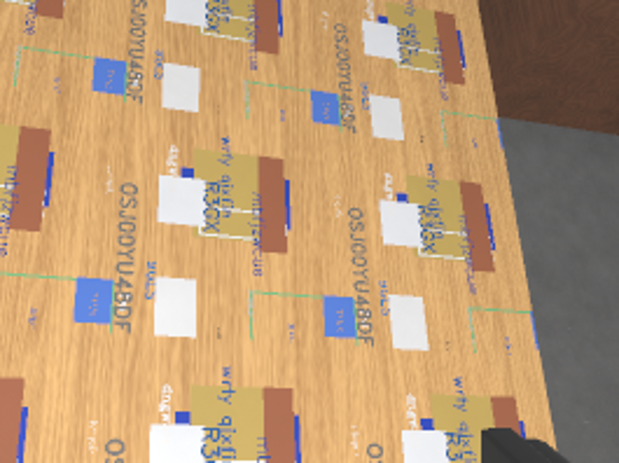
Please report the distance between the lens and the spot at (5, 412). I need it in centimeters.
40.5
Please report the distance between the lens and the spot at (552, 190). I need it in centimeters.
150.0
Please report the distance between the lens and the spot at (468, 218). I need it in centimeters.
58.3
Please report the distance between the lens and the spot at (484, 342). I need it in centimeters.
54.5
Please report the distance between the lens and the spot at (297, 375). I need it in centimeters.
48.1
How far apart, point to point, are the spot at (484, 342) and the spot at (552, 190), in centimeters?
103.3
